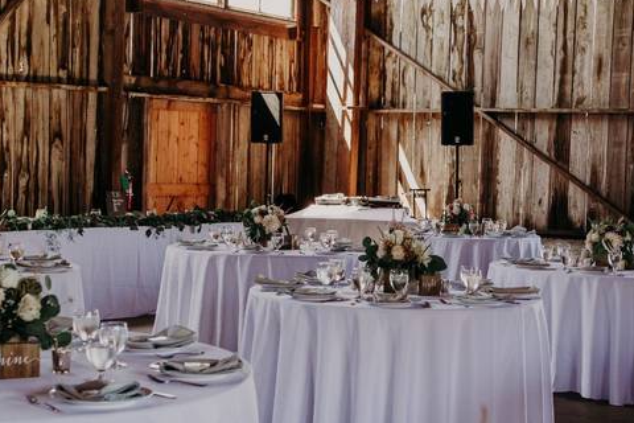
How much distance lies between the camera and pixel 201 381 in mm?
3372

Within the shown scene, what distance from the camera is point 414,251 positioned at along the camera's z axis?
5.41 m

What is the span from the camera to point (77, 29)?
1222 cm

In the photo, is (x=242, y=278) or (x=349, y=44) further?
(x=349, y=44)

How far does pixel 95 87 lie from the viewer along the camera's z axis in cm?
1238

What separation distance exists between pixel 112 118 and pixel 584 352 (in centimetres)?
678

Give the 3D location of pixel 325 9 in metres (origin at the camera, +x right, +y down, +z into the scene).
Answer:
(0.12, -2.59, 14.90)

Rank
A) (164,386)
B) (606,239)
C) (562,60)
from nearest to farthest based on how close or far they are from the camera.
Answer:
(164,386), (606,239), (562,60)

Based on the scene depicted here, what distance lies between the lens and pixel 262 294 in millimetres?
5636

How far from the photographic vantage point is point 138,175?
12.6m

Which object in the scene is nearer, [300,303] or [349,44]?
[300,303]

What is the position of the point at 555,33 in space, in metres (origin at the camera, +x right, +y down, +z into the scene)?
(2.82, -2.10, 13.53)

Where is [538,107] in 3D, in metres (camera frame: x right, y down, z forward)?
(2.65, -1.24, 13.66)

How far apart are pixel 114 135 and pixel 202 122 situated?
1664 millimetres

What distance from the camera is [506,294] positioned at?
5.61 meters

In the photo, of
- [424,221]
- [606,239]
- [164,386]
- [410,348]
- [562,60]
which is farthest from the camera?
[562,60]

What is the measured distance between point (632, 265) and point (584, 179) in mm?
6463

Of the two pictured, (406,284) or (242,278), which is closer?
(406,284)

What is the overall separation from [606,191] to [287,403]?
855 cm

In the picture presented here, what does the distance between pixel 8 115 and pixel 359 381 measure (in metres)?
7.37

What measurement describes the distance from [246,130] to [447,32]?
2.77 meters

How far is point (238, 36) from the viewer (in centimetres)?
1401

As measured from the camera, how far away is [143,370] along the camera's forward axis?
3541 mm
